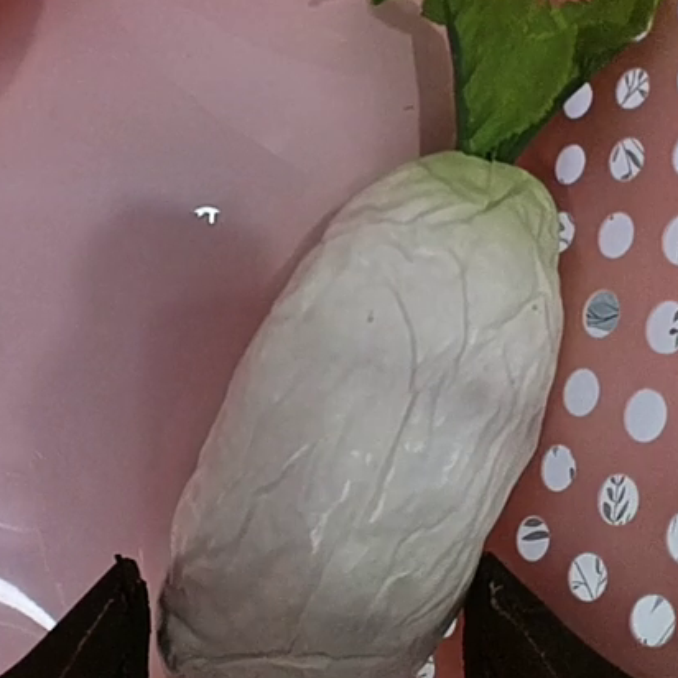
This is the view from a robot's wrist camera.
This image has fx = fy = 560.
What's the planar correction from the current tool axis to the pale green-white leafy vegetable near (372, 440) (cm)?
=> 0.9 centimetres to the right and 3.9 centimetres up, roughly.
Report the depth value at the pale green-white leafy vegetable near (372, 440). Use cm.
=> About 7.2 centimetres.
